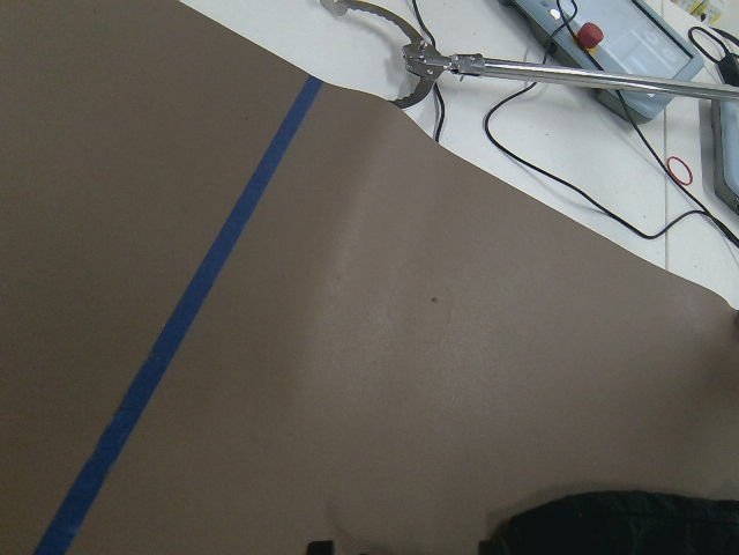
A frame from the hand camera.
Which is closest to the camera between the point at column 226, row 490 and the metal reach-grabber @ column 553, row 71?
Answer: point at column 226, row 490
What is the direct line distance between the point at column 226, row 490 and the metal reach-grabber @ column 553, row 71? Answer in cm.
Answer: 54
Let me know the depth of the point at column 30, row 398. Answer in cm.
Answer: 22
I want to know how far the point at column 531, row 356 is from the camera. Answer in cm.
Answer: 32
